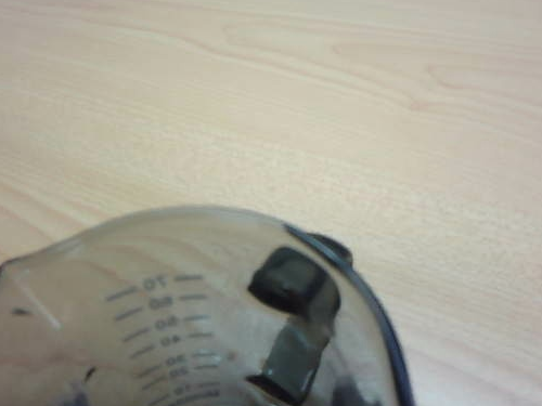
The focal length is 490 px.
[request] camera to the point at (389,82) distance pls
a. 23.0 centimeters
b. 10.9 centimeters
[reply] a
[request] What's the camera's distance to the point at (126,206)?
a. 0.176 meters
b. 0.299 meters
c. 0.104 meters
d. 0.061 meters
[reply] a
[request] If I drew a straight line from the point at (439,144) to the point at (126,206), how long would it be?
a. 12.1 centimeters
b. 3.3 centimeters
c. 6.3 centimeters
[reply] a
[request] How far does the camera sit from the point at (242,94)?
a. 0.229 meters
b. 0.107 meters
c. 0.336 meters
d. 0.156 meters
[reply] a
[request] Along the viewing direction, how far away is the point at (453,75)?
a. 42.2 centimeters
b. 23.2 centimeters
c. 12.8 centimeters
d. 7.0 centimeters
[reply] b
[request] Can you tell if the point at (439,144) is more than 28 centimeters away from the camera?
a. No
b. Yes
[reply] a
